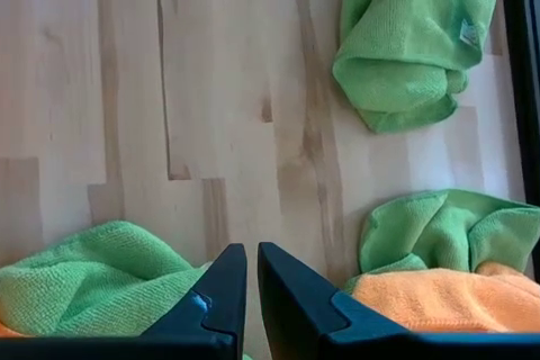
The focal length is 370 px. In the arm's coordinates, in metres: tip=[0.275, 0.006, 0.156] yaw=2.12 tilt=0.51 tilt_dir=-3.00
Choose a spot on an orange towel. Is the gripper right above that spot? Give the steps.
Orange towel: at (440, 299)
Where the gripper would land: (189, 247)
Offset right in the picture ~ 0.171 m
Offset up in the picture ~ -0.037 m
Picture right, in the arm's axes = (cos(yaw), sin(yaw)) = (cos(2.12), sin(2.12)) = (-0.522, 0.853)
Picture up, in the arm's axes = (-sin(yaw), cos(yaw)) = (-0.853, -0.522)
Move = offset right * picture right + offset up * picture up = 0.171 * (-0.522, 0.853) + (-0.037) * (-0.853, -0.522) = (-0.058, 0.165) m
Goal = tip + move = (0.275, 0.006) + (-0.058, 0.165) = (0.217, 0.171) m
Length of the move = sqrt((-0.058)**2 + 0.165**2) = 0.175 m
Lined up (within 0.02 m)? 0.175 >= 0.02, so no
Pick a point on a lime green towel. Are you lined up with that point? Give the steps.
Lime green towel: at (452, 230)
Where the gripper would land: (189, 247)
Offset right in the picture ~ 0.227 m
Offset up in the picture ~ 0.014 m
Picture right, in the arm's axes = (cos(yaw), sin(yaw)) = (cos(2.12), sin(2.12)) = (-0.522, 0.853)
Picture up, in the arm's axes = (-sin(yaw), cos(yaw)) = (-0.853, -0.522)
Move = offset right * picture right + offset up * picture up = 0.227 * (-0.522, 0.853) + 0.014 * (-0.853, -0.522) = (-0.130, 0.186) m
Goal = tip + move = (0.275, 0.006) + (-0.130, 0.186) = (0.145, 0.192) m
Length of the move = sqrt((-0.130)**2 + 0.186**2) = 0.227 m
Lined up (within 0.02 m)? 0.227 >= 0.02, so no
